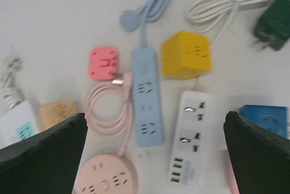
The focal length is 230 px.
1. Is the gripper going to be short of the green cube @ [282, 22] even after moving 9.9 cm in the direction it points?
yes
2. Would you say the green cube @ [282, 22] is left or right of the gripper?
right
3. Side offset from my fingertips to the yellow cube @ [186, 55]?
4.2 cm to the right
4. Measured only along the gripper's pointing direction, how far away from the fingertips is the yellow cube @ [186, 55]?
about 18.5 cm
